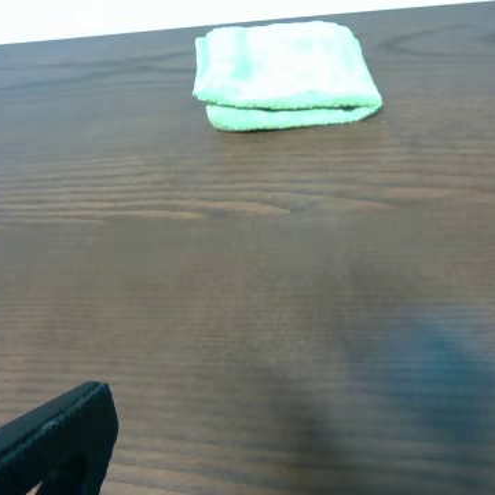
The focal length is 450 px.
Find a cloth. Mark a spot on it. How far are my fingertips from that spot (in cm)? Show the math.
Where the fingertips would meet: pixel (310, 406), depth: about 9.5 cm
Cloth: pixel (282, 74), depth: about 38.5 cm
Ahead = object depth - fingertip depth = 38.5 - 9.5 = 29.0 cm
Right of the fingertips: about -2.7 cm
Down from the fingertips: about -18.3 cm
Straight-line distance = sqrt(ahead^2 + right^2 + down^2) = sqrt(29.0^2 + (-2.7)^2 + (-18.3)^2) = 34.4 cm
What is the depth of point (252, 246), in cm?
29.7
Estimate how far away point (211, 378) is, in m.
0.237
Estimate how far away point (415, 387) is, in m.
0.223
